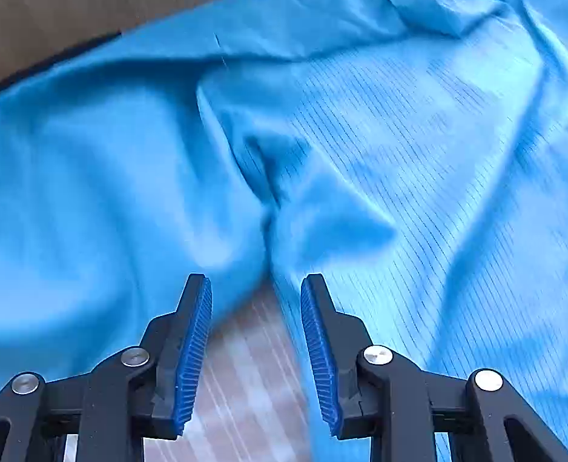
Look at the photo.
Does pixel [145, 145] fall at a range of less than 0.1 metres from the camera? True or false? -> false
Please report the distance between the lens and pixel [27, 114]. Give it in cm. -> 20.4 centimetres
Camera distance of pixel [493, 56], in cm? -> 29.6 centimetres
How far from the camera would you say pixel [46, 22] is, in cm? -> 23.7 centimetres
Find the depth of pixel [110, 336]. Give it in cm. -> 20.2 centimetres
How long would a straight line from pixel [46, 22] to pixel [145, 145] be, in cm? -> 17.0 centimetres
